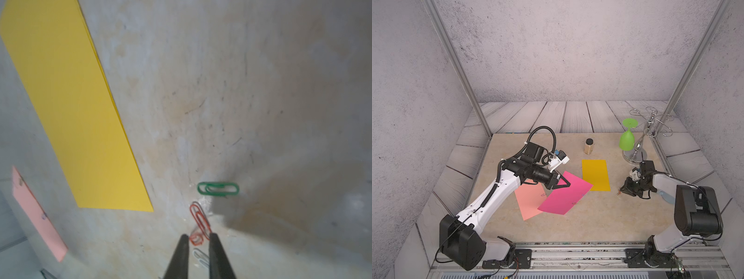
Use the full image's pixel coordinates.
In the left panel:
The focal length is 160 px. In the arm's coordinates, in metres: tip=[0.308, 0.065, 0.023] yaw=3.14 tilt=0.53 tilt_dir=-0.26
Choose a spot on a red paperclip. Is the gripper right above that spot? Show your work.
Red paperclip: at (200, 218)
Spot straight below the gripper: (210, 223)
Offset right in the image: about -0.008 m
Offset up in the image: about 0.000 m
Image right, in the arm's axes = (cos(yaw), sin(yaw)) = (cos(3.14), sin(3.14)) = (-1.000, 0.002)
Image up, in the arm's axes = (-sin(yaw), cos(yaw)) = (-0.002, -1.000)
Move = offset right * image right + offset up * image up = -0.008 * (-1.000, 0.002) + 0.000 * (-0.002, -1.000) = (0.008, 0.000) m
Target = tip + move = (0.308, 0.065) + (0.008, 0.000) = (0.316, 0.065) m
Distance to move = sqrt(0.008^2 + 0.000^2) = 0.008 m
Lined up (within 0.02 m)? 0.008 < 0.02, so yes
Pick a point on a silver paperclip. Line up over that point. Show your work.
Silver paperclip: at (201, 259)
Spot straight below the gripper: (210, 223)
Offset right in the image: about -0.007 m
Offset up in the image: about -0.036 m
Image right, in the arm's axes = (cos(yaw), sin(yaw)) = (cos(3.14), sin(3.14)) = (-1.000, 0.002)
Image up, in the arm's axes = (-sin(yaw), cos(yaw)) = (-0.002, -1.000)
Move = offset right * image right + offset up * image up = -0.007 * (-1.000, 0.002) + (-0.036) * (-0.002, -1.000) = (0.007, 0.036) m
Target = tip + move = (0.308, 0.065) + (0.007, 0.036) = (0.315, 0.101) m
Distance to move = sqrt(0.007^2 + 0.036^2) = 0.037 m
Lined up before the move (within 0.02 m)? 0.037 >= 0.02, so no
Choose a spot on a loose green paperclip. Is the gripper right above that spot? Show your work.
Loose green paperclip: at (218, 189)
Spot straight below the gripper: (210, 223)
Offset right in the image: about 0.005 m
Offset up in the image: about 0.027 m
Image right, in the arm's axes = (cos(yaw), sin(yaw)) = (cos(3.14), sin(3.14)) = (-1.000, 0.002)
Image up, in the arm's axes = (-sin(yaw), cos(yaw)) = (-0.002, -1.000)
Move = offset right * image right + offset up * image up = 0.005 * (-1.000, 0.002) + 0.027 * (-0.002, -1.000) = (-0.005, -0.027) m
Target = tip + move = (0.308, 0.065) + (-0.005, -0.027) = (0.303, 0.038) m
Distance to move = sqrt((-0.005)^2 + (-0.027)^2) = 0.027 m
Lined up (within 0.02 m)? 0.027 >= 0.02, so no
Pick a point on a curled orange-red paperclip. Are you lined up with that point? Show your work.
Curled orange-red paperclip: at (195, 238)
Spot straight below the gripper: (210, 223)
Offset right in the image: about -0.012 m
Offset up in the image: about -0.018 m
Image right, in the arm's axes = (cos(yaw), sin(yaw)) = (cos(3.14), sin(3.14)) = (-1.000, 0.002)
Image up, in the arm's axes = (-sin(yaw), cos(yaw)) = (-0.002, -1.000)
Move = offset right * image right + offset up * image up = -0.012 * (-1.000, 0.002) + (-0.018) * (-0.002, -1.000) = (0.012, 0.018) m
Target = tip + move = (0.308, 0.065) + (0.012, 0.018) = (0.320, 0.083) m
Distance to move = sqrt(0.012^2 + 0.018^2) = 0.022 m
Lined up (within 0.02 m)? 0.022 >= 0.02, so no
